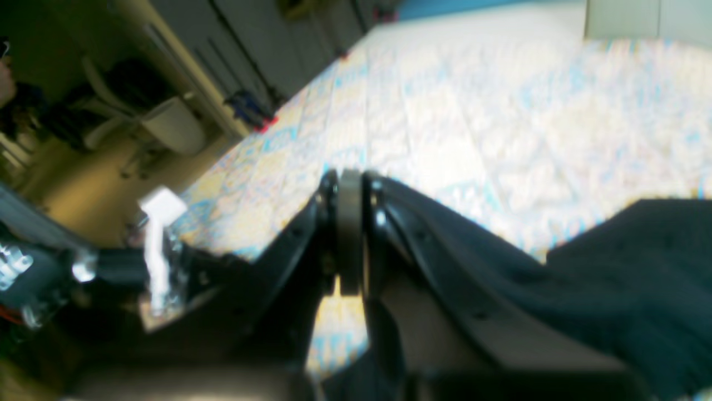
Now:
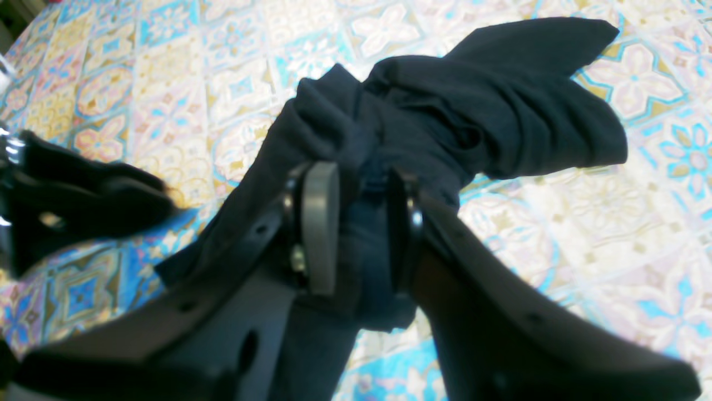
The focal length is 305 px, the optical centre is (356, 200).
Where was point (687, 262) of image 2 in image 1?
out of view
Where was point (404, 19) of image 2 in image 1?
[553, 168]
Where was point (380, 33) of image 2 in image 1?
[528, 179]
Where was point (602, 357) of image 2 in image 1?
on the gripper
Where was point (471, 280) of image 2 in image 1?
on the gripper
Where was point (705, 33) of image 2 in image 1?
out of view
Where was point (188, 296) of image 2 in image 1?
on the gripper
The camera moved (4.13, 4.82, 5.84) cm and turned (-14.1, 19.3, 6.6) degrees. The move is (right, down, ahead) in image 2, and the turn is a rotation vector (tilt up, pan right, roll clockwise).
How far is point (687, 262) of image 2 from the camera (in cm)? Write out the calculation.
Same point in image 1: out of view, so can't triangulate
Depth ≈ 20.5 cm
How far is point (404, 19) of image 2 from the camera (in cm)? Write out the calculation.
Same point in image 1: (553, 168)
Lens distortion: small
Without the rotation = (553, 168) rotated by (14.1, -19.3, -6.6) degrees = (428, 83)
Parallax in y = 83 - 19 = 64 px
Pixels from centre = 83 - 200 = -117 px
Depth = (focal length · move down - pixels from centre · move ahead) / parallax = (305 · 4.82 - (-117) · 5.84) / 64 = (1470.1 - (-683.28)) / 64 = 2153.38 / 64 = 33.6 cm
